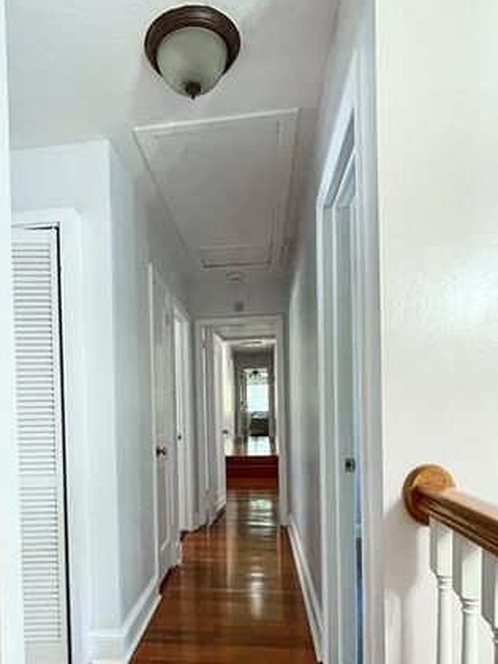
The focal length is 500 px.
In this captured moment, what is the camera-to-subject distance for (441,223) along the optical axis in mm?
1210

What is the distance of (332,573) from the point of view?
6.45 feet

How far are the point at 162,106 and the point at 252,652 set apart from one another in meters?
2.40

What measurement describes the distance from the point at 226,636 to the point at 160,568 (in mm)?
760

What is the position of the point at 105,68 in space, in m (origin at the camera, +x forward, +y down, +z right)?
(1.91, -0.90, -0.52)

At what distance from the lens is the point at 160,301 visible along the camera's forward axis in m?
3.43

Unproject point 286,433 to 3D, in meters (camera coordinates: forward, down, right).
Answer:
(4.69, 0.99, 0.35)

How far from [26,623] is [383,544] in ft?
5.81

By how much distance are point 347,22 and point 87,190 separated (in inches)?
48.9

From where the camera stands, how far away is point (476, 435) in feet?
3.72

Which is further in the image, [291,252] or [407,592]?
[291,252]

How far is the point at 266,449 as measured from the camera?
9.55 meters

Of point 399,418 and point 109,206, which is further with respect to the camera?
point 109,206

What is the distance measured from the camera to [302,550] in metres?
3.19

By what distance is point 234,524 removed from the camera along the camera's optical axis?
4819 mm

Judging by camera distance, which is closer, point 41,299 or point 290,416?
point 41,299

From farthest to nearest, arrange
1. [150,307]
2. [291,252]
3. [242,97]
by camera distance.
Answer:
1. [291,252]
2. [150,307]
3. [242,97]

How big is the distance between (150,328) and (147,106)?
1.26 meters

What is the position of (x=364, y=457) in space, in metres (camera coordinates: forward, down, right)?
(1.25, 0.32, 0.29)

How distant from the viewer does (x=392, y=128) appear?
1228mm

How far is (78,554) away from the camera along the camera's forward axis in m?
2.00

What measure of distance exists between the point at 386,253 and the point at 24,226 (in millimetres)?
1684

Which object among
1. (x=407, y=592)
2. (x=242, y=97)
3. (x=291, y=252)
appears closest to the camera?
(x=407, y=592)
